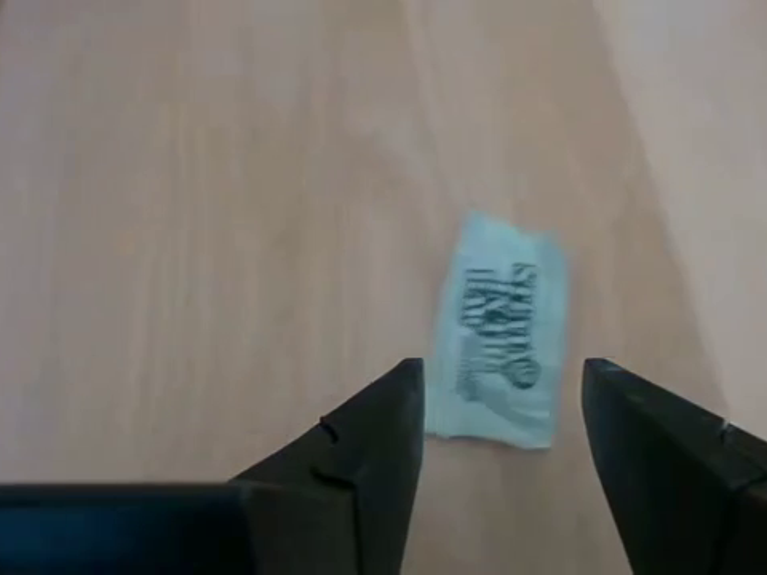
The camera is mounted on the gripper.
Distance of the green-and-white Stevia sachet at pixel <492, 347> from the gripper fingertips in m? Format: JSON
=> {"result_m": 0.020}
